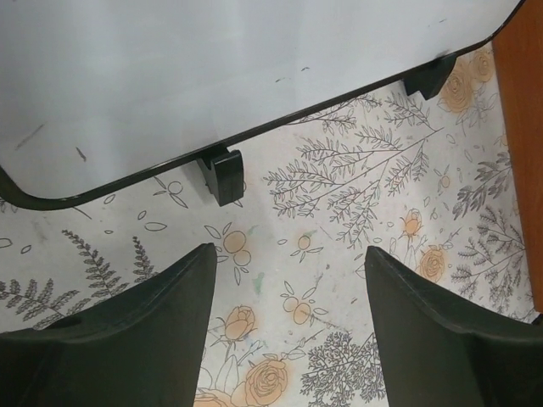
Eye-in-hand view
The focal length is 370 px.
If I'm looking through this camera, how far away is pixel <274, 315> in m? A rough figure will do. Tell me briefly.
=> In camera coordinates, pixel <274, 315> has a depth of 0.21 m.
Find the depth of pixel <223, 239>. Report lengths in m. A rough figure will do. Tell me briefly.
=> Looking through the camera, pixel <223, 239> is about 0.19 m away.
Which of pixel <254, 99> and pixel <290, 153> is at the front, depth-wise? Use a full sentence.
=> Between pixel <254, 99> and pixel <290, 153>, the one more in the foreground is pixel <254, 99>.
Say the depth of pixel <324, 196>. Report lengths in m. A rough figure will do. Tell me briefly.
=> The depth at pixel <324, 196> is 0.22 m.
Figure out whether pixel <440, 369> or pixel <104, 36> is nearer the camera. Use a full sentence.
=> When pixel <104, 36> and pixel <440, 369> are compared by distance to the camera, the closer is pixel <440, 369>.
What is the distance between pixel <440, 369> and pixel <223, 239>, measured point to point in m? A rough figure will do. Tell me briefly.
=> As the crow flies, pixel <440, 369> to pixel <223, 239> is 0.14 m.
